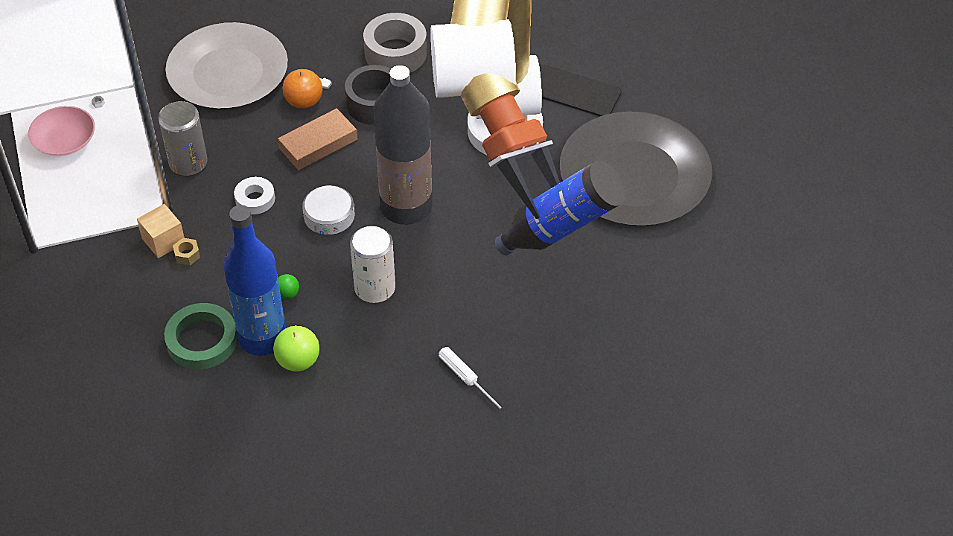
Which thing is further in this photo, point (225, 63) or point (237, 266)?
point (225, 63)

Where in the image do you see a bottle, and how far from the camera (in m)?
(252, 286), 2.268 m

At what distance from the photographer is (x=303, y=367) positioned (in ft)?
7.737

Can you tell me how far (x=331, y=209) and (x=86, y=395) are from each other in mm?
497

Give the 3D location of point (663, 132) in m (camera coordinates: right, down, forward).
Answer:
(0.325, -0.235, 2.685)

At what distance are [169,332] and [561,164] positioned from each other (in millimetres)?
718

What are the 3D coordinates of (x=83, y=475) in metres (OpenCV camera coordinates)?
(-0.579, 0.306, 2.273)

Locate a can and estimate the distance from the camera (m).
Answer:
(328, 210), 2.544 m

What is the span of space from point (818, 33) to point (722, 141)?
33.9cm

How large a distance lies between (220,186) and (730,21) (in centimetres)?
99.8

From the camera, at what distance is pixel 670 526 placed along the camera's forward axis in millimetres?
2225

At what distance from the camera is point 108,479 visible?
227.0 cm

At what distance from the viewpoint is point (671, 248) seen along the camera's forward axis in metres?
2.542

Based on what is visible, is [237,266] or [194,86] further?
[194,86]

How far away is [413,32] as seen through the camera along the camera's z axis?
280.4 cm

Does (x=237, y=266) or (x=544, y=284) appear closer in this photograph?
(x=237, y=266)

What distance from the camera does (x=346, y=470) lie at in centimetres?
228.0

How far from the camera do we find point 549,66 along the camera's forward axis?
109.85 inches

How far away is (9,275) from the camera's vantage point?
250.2 cm
